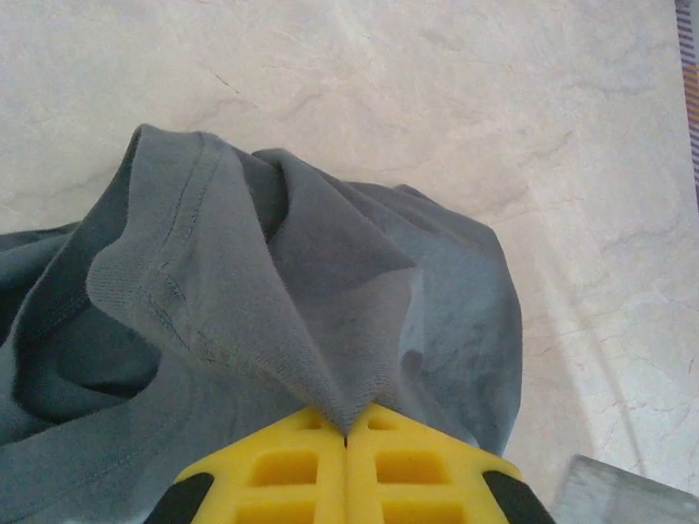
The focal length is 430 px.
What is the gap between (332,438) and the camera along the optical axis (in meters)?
0.073

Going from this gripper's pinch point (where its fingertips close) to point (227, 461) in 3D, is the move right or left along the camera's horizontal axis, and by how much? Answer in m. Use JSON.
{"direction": "left", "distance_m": 0.019}

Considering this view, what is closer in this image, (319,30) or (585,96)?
(319,30)

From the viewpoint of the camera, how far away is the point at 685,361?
0.491 m

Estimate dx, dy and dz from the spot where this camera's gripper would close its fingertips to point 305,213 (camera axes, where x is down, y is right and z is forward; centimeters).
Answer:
(-5.9, -1.9, 11.1)

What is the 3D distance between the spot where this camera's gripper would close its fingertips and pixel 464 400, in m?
0.239

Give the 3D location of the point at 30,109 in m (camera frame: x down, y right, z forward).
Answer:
(-0.082, -0.167, 0.226)

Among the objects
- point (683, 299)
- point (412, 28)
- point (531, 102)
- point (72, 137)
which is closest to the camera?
point (72, 137)

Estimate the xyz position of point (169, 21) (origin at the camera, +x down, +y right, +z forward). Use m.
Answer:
(-0.150, -0.107, 0.263)

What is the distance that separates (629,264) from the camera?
45.8cm

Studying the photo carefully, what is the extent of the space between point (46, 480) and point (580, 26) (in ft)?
1.912

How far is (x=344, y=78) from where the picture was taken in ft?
1.039

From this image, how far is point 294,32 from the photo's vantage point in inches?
11.85

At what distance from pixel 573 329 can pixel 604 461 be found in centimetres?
13.2

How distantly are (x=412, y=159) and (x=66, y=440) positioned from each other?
28.0cm

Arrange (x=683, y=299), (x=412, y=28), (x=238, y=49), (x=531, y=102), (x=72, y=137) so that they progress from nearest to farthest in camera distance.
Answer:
1. (x=72, y=137)
2. (x=238, y=49)
3. (x=412, y=28)
4. (x=531, y=102)
5. (x=683, y=299)

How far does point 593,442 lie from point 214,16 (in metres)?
0.481

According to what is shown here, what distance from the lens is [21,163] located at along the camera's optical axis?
0.728 ft

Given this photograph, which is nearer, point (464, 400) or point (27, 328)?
point (27, 328)

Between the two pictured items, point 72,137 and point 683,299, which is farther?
point 683,299

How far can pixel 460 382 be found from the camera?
0.307m

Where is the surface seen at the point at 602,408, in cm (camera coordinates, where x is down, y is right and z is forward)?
(14.3, 25.4, 41.6)

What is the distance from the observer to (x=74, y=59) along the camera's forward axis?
0.237m

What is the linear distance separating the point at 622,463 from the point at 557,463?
3.79 inches

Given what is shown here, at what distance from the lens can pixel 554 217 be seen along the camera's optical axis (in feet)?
1.341

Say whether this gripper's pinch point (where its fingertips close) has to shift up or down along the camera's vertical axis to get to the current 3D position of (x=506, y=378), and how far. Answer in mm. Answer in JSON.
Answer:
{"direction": "down", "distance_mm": 49}

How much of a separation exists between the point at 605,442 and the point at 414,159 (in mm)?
333
